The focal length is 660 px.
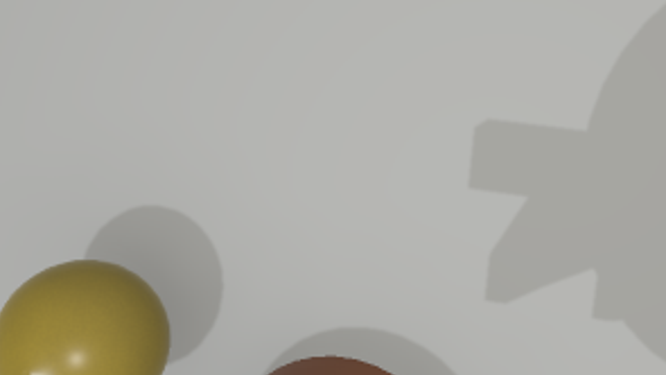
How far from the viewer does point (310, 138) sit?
0.162 meters

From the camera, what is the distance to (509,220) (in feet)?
0.498

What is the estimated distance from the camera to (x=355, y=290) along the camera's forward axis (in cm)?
16.3

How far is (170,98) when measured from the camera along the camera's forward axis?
17.0cm

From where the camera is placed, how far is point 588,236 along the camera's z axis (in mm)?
148

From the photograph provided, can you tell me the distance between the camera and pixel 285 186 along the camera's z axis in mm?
165

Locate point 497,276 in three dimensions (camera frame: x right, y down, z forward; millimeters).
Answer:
(39, 21, 154)

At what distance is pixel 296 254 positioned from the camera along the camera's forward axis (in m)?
0.166

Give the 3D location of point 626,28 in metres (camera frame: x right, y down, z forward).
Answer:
(0.064, -0.035, 0.142)

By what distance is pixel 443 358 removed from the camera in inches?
6.27
